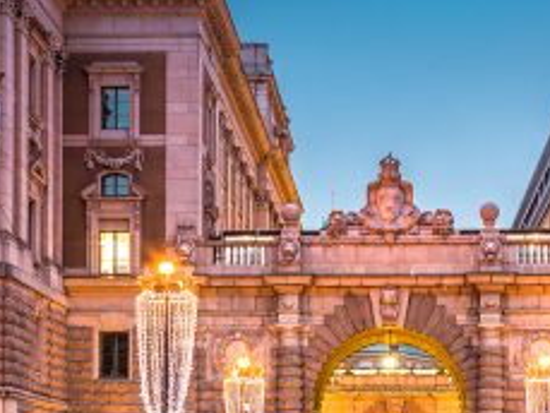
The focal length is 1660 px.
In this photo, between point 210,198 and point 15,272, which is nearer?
point 15,272

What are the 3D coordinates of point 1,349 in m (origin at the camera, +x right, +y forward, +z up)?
(-7.98, 49.09, -4.18)

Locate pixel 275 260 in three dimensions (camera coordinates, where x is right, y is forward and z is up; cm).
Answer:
(1, 5723, -186)

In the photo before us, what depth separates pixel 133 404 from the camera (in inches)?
2261

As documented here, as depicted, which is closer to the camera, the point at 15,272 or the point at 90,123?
the point at 15,272

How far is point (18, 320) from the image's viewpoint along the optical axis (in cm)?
5042

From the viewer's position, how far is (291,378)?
2221 inches

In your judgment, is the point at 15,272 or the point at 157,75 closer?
the point at 15,272

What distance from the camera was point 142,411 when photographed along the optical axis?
5760 cm

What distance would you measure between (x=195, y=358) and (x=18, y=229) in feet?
30.5

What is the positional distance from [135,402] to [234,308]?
4.65m

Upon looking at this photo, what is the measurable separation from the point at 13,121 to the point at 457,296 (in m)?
16.4

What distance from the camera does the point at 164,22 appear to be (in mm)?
59643

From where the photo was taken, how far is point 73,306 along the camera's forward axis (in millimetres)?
58143

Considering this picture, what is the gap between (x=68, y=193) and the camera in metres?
59.0

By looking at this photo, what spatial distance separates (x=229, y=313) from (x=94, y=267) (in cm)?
510

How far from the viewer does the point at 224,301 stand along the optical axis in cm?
5766

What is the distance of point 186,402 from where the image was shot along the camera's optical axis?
186 feet

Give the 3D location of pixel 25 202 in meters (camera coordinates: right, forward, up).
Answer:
(-7.74, 52.23, 0.11)

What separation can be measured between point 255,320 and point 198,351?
2.25 metres

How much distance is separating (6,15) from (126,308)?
1234cm
